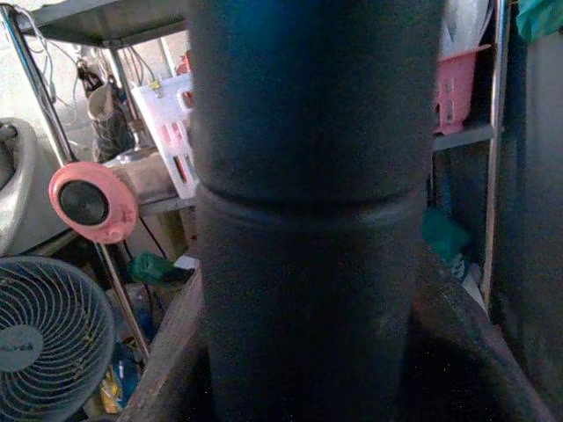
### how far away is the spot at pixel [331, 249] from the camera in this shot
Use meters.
Around 0.055 meters.

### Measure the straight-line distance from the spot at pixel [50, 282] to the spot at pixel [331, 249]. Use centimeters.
Estimated: 66.0 centimeters.

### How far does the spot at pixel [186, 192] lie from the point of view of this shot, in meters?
Around 0.666 meters.

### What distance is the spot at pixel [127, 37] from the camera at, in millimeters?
The camera is 894 millimeters from the spot at pixel [127, 37].

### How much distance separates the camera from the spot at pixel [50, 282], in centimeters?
Roughly 57.8 centimeters.

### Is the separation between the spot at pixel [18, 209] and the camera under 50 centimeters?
no

